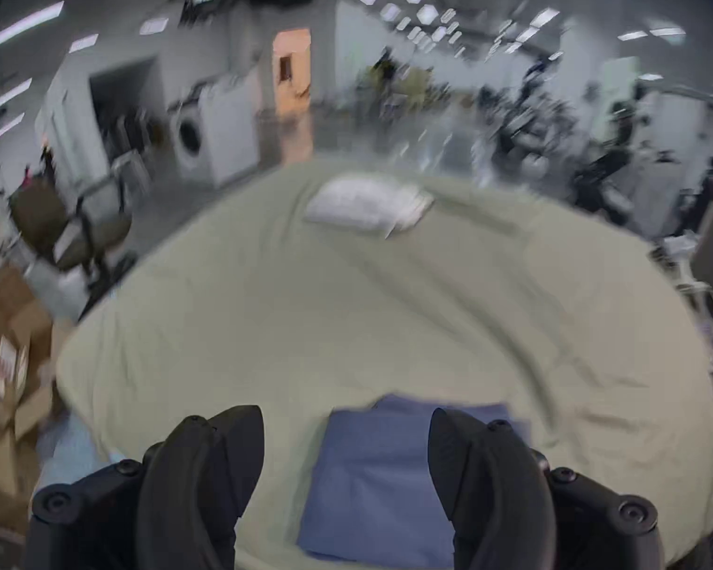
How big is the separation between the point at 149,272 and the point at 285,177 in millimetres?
572

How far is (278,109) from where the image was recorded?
6257 millimetres

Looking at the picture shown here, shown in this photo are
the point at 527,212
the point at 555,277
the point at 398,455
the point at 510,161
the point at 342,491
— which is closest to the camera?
the point at 342,491

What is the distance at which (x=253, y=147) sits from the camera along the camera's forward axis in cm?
223.6

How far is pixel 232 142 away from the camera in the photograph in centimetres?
200.0

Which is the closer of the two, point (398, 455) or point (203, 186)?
point (398, 455)

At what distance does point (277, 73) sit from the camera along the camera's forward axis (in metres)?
5.622

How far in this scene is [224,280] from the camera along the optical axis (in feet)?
1.567

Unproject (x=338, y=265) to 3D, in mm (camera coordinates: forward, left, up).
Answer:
(499, 33, 37)

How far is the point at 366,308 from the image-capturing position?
16.55 inches

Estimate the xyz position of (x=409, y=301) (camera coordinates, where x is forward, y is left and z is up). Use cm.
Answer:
(43.2, -8.8, -2.6)

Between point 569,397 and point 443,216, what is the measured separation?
1.653ft

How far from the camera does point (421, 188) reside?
0.781m

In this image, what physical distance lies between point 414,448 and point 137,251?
2.154 metres

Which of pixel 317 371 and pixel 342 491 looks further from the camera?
pixel 317 371

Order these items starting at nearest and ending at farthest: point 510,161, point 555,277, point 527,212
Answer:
1. point 555,277
2. point 527,212
3. point 510,161

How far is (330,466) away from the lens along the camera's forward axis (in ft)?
0.768

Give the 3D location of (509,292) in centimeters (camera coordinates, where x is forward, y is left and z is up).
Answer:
(44.7, -28.7, -1.1)

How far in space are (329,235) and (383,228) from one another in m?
0.119

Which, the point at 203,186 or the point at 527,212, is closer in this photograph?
the point at 527,212

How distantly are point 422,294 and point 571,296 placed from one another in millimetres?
339

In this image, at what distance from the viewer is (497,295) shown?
1.447 feet

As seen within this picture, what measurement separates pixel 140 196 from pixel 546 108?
17.413 ft
